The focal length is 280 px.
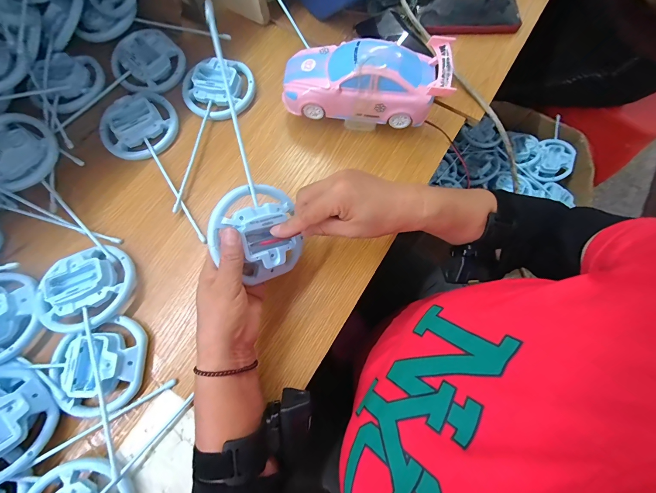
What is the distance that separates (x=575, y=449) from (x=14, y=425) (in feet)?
1.46

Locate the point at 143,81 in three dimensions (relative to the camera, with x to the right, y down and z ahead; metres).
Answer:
(-0.275, -0.245, 0.421)

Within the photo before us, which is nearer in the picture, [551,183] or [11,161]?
[11,161]

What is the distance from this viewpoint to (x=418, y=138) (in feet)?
1.36

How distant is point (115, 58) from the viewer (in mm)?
422

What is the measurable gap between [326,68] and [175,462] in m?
0.48

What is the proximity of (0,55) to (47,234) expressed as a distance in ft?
0.79

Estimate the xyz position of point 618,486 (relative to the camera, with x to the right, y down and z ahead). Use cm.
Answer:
(12.5, 10.3, 12.2)

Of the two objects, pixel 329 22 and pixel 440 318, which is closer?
pixel 440 318

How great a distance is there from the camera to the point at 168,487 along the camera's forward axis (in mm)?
288

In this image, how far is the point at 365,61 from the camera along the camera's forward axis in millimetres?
333

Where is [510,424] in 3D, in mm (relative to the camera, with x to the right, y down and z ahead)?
(105, 102, 163)

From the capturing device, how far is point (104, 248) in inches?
13.71

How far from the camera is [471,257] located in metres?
0.32

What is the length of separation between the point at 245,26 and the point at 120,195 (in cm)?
34.8

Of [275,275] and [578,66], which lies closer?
[275,275]

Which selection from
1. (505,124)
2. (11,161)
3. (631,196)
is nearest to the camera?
(11,161)

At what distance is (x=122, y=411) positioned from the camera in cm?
28.7

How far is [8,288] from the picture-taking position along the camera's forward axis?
341 millimetres

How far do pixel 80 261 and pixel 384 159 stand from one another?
405 mm

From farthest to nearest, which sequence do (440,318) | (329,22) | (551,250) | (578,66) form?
1. (578,66)
2. (329,22)
3. (551,250)
4. (440,318)

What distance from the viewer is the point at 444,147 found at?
410 millimetres

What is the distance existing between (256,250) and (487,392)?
219 millimetres
